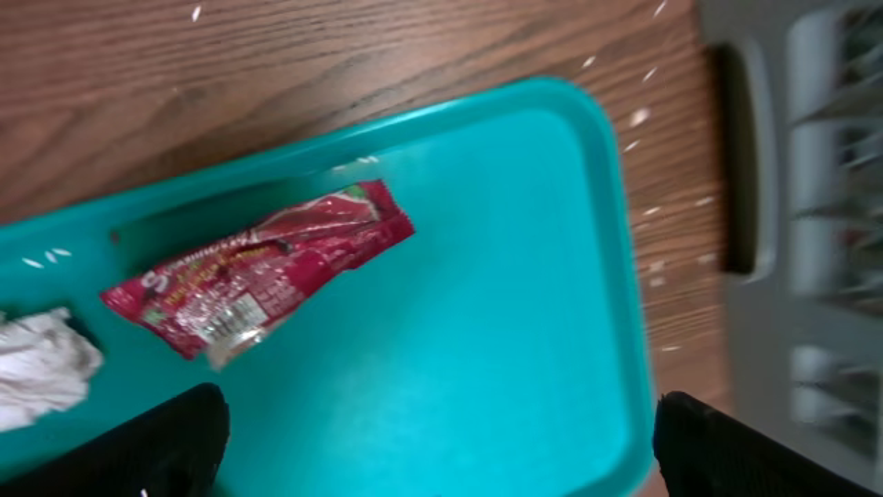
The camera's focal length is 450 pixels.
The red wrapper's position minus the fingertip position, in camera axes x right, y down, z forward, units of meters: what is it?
(-0.108, -0.012, 0.118)
